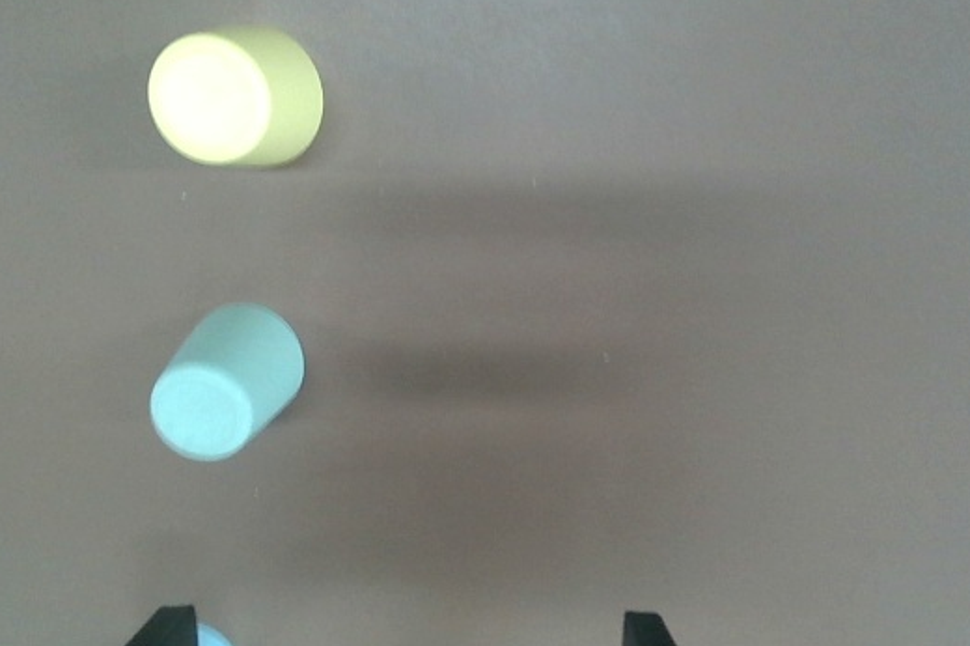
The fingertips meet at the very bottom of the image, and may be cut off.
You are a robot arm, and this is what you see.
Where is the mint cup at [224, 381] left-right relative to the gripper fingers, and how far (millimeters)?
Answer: 114 mm left
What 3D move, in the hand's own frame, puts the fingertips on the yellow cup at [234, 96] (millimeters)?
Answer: 94 mm left, 163 mm up, 188 mm forward
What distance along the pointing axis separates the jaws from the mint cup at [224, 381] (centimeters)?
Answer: About 22.1 cm
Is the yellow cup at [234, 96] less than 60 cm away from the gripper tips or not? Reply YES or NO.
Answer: YES
